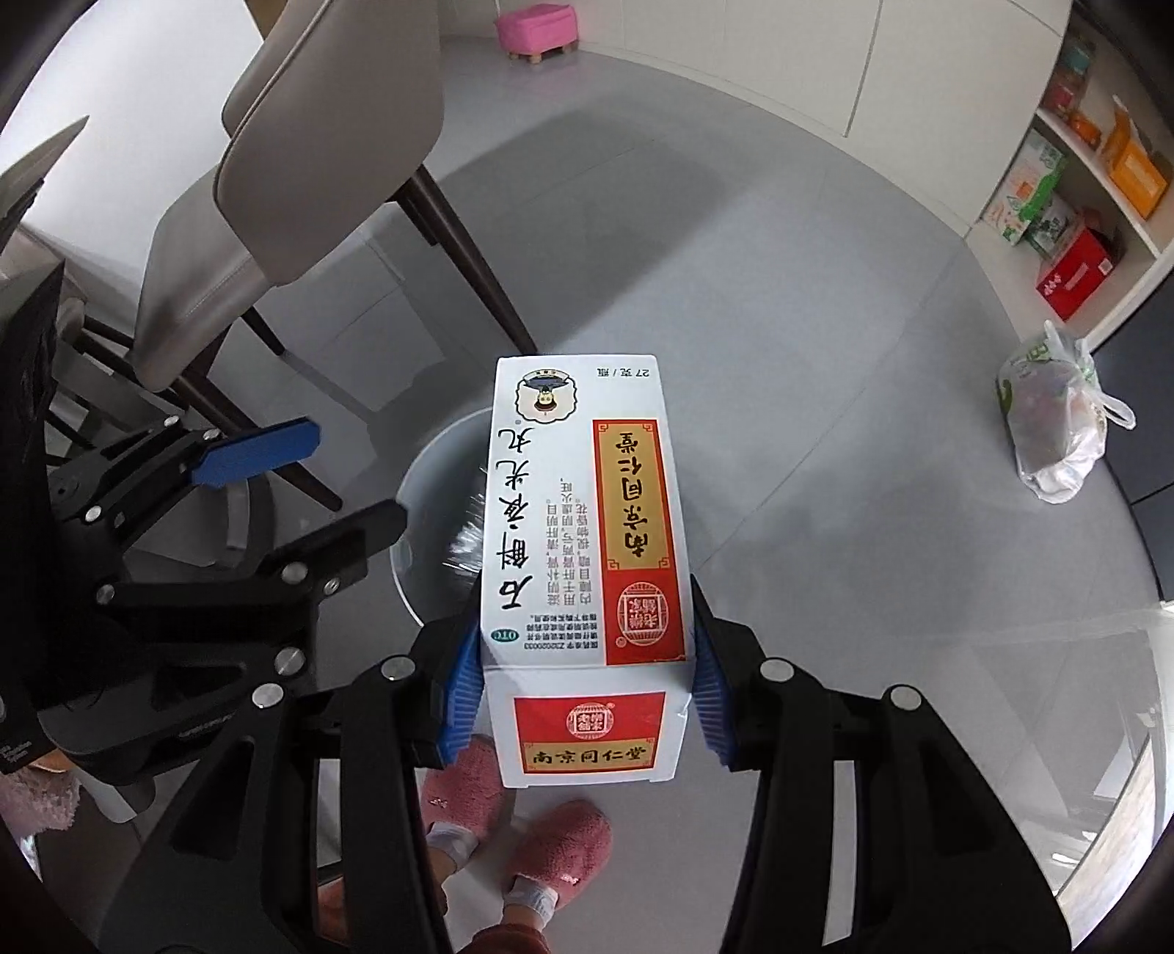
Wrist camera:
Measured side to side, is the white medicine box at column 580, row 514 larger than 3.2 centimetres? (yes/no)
yes

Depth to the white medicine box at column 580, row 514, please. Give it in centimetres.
10.3 centimetres

